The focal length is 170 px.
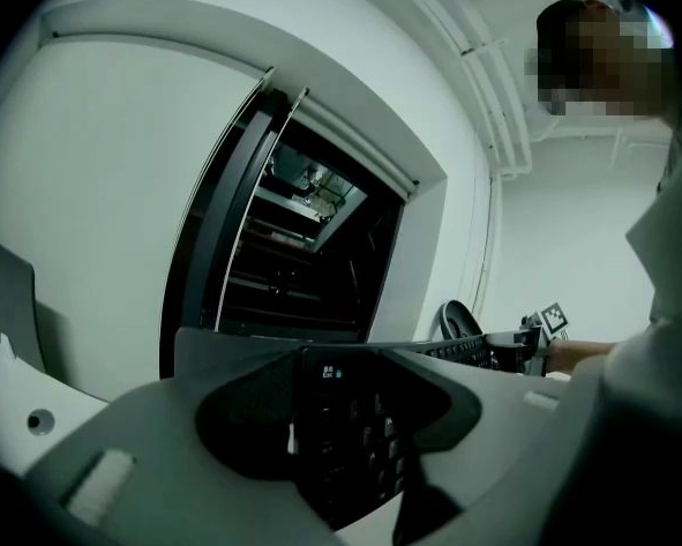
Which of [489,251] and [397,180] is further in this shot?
[489,251]

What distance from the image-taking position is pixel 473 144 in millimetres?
1046

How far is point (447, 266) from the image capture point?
830 mm

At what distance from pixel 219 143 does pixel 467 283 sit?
159.1 centimetres

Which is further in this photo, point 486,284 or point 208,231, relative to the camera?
point 486,284

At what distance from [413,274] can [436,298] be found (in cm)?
18.6

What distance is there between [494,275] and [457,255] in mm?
1048

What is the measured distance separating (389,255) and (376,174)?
0.42m

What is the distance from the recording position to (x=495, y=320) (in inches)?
55.16

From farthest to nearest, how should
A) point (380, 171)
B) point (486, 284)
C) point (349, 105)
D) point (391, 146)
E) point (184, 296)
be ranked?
point (486, 284) > point (380, 171) > point (391, 146) > point (349, 105) > point (184, 296)

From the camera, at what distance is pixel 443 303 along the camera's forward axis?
884 millimetres

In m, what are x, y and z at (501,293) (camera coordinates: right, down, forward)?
(1.654, 0.230, 1.410)

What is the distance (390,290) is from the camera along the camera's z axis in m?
0.88

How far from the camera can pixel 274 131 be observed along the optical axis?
1.523ft

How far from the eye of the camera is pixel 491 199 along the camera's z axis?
1.43 meters

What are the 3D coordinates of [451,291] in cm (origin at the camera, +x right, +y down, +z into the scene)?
(66.5, 11.5, 93.8)

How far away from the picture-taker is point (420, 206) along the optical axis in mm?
833

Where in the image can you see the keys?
(347, 436)
